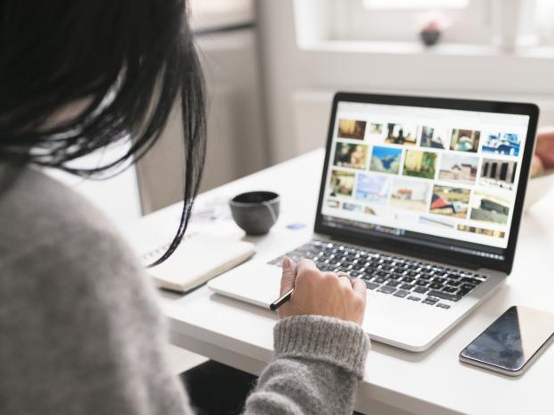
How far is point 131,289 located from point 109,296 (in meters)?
0.03

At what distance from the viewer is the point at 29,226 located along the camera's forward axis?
50cm

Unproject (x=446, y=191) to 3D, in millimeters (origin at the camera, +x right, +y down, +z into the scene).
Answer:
(261, -24, 1075)

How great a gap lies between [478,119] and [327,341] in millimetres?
464

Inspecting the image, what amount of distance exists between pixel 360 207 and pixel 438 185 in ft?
0.47

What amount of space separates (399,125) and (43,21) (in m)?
0.72

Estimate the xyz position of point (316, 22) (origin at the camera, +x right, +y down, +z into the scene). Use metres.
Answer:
(0.15, -0.72, 2.72)

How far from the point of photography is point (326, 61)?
2.62 m

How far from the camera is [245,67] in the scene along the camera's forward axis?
106 inches

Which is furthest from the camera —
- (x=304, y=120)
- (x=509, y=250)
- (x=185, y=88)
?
(x=304, y=120)

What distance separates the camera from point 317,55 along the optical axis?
263cm

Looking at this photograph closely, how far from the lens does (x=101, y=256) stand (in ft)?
1.69

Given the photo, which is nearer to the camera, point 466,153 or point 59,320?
point 59,320

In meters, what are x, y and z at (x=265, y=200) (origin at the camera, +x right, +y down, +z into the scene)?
(-0.02, -0.01, 1.27)

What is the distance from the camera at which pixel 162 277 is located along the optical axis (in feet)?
3.43

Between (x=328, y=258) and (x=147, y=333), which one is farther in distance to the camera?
(x=328, y=258)

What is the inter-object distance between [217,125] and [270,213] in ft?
4.57

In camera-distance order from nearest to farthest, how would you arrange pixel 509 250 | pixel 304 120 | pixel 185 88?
pixel 185 88, pixel 509 250, pixel 304 120

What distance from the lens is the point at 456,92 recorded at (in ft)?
7.85

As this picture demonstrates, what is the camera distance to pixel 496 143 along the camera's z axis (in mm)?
1033

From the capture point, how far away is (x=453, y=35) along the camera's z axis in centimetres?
254

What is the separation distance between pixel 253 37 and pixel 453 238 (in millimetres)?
1805

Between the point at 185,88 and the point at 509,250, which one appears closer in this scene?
the point at 185,88
